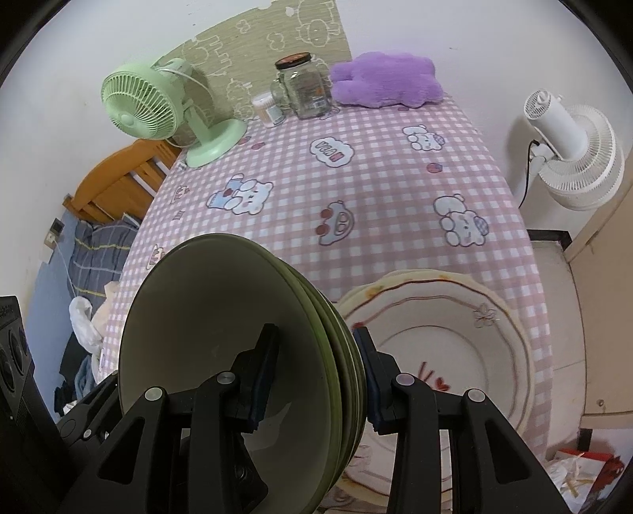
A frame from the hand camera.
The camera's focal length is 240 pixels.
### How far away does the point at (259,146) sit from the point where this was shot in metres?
About 0.432 metres.

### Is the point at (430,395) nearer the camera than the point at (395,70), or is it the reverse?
The point at (430,395).

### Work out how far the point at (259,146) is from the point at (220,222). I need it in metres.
About 0.188 metres.

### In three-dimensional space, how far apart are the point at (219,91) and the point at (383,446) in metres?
About 0.732 metres.

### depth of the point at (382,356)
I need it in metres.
About 0.093 metres.

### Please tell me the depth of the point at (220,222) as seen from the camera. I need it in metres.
About 0.362 metres.

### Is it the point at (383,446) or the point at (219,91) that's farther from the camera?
The point at (219,91).

